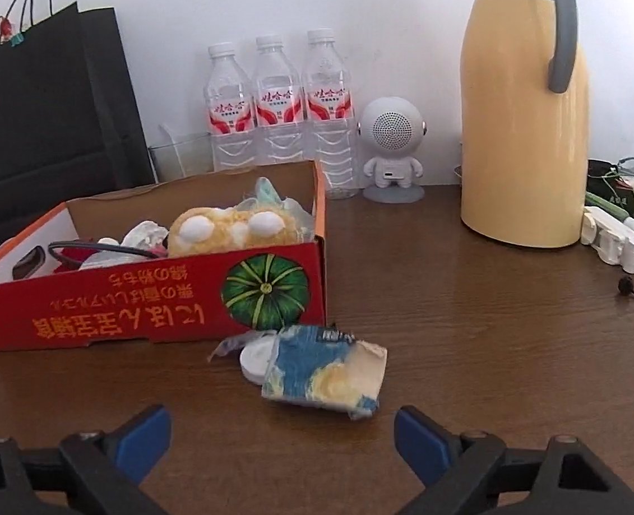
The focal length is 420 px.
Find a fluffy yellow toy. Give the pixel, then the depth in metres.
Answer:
[225,231], 0.294 metres

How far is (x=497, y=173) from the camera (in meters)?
0.370

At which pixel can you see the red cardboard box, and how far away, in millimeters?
[148,317], 277 millimeters

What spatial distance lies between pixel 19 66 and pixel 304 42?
37.5 cm

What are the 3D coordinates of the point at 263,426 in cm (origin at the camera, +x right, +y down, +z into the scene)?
(-2.8, 9.2, 21.3)

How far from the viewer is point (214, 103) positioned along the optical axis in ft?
1.601

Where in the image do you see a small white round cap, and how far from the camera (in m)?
(257, 357), 0.252 m

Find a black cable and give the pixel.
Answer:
(100, 247)

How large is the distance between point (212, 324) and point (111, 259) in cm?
12.4

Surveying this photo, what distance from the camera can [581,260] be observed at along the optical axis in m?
0.351

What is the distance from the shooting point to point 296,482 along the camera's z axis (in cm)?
17.8

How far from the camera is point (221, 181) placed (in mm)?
461

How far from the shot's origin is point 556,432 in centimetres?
18.4

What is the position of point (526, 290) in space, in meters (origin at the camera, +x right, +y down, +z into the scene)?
(0.172, 0.022, 0.313)

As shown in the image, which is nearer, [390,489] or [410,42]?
[390,489]

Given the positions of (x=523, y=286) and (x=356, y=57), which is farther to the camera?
(x=356, y=57)

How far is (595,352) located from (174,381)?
0.945 feet

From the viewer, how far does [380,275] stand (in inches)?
13.92

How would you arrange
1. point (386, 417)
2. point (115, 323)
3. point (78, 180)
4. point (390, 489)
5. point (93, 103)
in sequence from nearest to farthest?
point (390, 489), point (386, 417), point (115, 323), point (93, 103), point (78, 180)

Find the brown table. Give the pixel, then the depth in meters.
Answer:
[477,334], 0.268 meters

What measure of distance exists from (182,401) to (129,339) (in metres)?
0.092

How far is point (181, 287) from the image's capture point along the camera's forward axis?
26.5 cm
